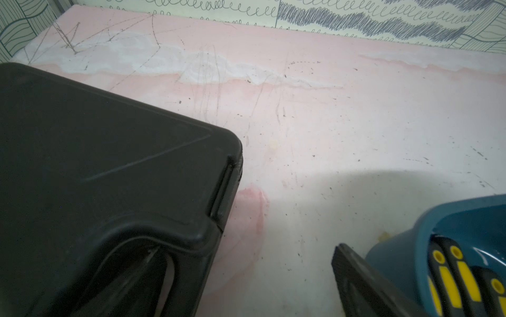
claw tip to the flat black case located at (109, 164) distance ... 8.7 centimeters
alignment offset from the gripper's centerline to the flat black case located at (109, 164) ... 7.5 centimeters to the left and 4.1 centimeters up
